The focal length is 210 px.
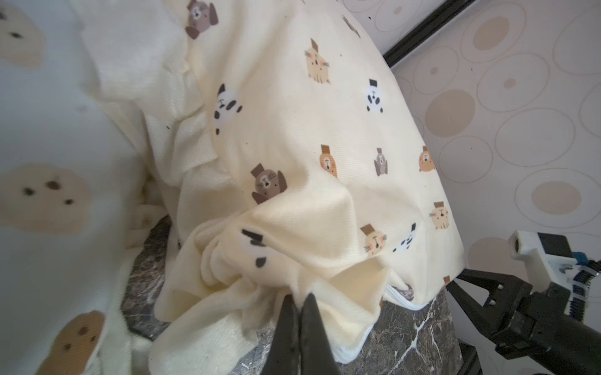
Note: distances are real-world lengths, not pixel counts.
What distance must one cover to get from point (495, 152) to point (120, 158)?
63.2cm

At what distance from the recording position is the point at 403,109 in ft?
0.916

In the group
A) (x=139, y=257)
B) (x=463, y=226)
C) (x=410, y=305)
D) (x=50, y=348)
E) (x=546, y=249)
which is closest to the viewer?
(x=50, y=348)

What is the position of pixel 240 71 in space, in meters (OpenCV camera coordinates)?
(-0.042, -0.079, 0.154)

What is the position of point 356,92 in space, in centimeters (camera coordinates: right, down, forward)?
(5.9, -9.0, 21.4)

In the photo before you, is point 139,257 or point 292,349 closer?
point 292,349

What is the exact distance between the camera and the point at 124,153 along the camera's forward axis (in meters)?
0.140

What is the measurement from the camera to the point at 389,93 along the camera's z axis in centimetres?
26.3

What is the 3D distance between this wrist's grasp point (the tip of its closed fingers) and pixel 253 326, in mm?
24

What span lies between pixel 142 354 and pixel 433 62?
0.736 metres

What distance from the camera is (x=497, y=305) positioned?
9.50 inches

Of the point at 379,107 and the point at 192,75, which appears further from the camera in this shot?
the point at 379,107

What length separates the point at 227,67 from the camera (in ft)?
0.501

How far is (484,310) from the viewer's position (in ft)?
0.802

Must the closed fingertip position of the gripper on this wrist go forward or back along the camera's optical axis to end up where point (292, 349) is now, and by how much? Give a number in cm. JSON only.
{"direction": "back", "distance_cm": 2.9}

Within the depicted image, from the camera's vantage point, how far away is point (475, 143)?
1.575 ft

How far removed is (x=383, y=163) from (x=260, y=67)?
0.465 feet

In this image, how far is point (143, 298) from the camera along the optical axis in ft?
0.616

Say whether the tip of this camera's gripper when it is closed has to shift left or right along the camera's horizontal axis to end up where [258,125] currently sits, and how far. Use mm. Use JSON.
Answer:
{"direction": "left", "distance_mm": 26}

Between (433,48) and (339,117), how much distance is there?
547mm

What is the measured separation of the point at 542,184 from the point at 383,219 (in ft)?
1.526

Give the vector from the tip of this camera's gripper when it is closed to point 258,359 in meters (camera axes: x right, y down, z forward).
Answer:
(-0.040, 0.111, 0.114)

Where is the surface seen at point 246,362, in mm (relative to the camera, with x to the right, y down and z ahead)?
(-50, 158, 201)

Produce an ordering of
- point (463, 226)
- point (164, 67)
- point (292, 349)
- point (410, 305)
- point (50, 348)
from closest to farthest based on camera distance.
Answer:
point (292, 349) < point (50, 348) < point (164, 67) < point (410, 305) < point (463, 226)

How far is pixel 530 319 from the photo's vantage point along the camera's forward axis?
0.219 metres

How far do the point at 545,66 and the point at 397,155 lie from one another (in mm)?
428

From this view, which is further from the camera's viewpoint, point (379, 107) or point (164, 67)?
point (379, 107)
